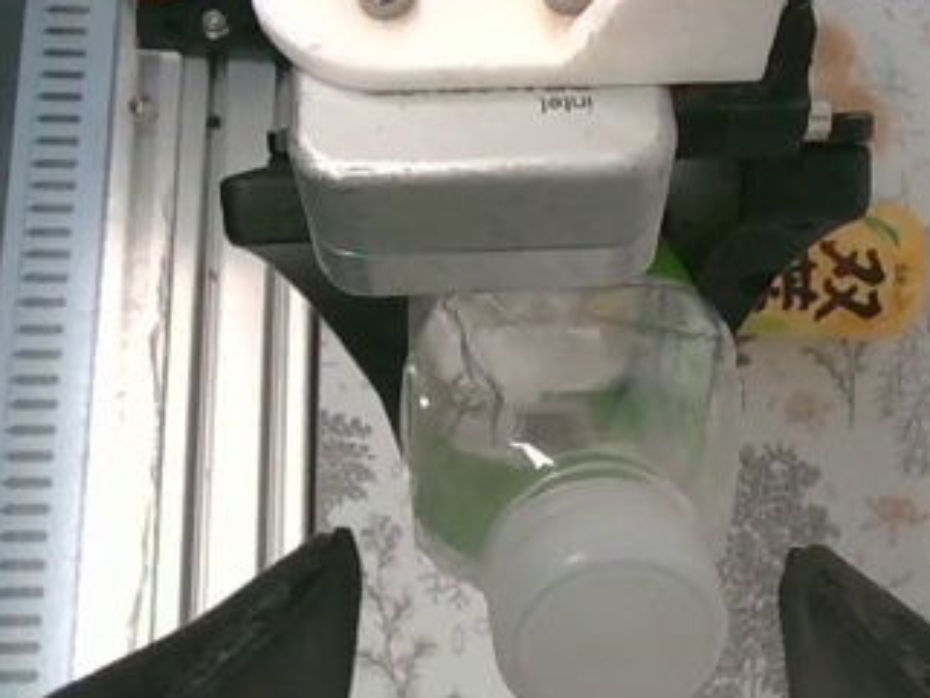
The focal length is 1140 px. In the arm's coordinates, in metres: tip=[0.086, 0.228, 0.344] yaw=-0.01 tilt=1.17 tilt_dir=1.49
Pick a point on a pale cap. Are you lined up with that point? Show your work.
Pale cap: at (606, 635)
Where the gripper would land, going straight down: (569, 567)
Offset right in the picture ~ 0.005 m
Offset up in the picture ~ -0.009 m
Picture right, in the arm's axes = (cos(yaw), sin(yaw)) = (cos(-0.01), sin(-0.01)) = (1.000, -0.010)
Picture up, in the arm's axes = (-sin(yaw), cos(yaw)) = (0.010, 1.000)
Move = offset right * picture right + offset up * picture up = 0.005 * (1.000, -0.010) + (-0.009) * (0.010, 1.000) = (0.005, -0.009) m
Target = tip + move = (0.086, 0.228) + (0.005, -0.009) = (0.091, 0.219) m
Distance to move = sqrt(0.005**2 + (-0.009)**2) = 0.010 m
Lined up (within 0.02 m)? 0.010 < 0.02, so yes
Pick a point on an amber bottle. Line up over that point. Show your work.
Amber bottle: at (859, 276)
Where the gripper would land, going straight down: (569, 567)
Offset right in the picture ~ 0.168 m
Offset up in the picture ~ 0.176 m
Picture right, in the arm's axes = (cos(yaw), sin(yaw)) = (cos(-0.01), sin(-0.01)) = (1.000, -0.010)
Picture up, in the arm's axes = (-sin(yaw), cos(yaw)) = (0.010, 1.000)
Move = offset right * picture right + offset up * picture up = 0.168 * (1.000, -0.010) + 0.176 * (0.010, 1.000) = (0.170, 0.174) m
Target = tip + move = (0.086, 0.228) + (0.170, 0.174) = (0.256, 0.402) m
Distance to move = sqrt(0.170**2 + 0.174**2) = 0.243 m
Lined up before moving (within 0.02 m)? 0.243 >= 0.02, so no
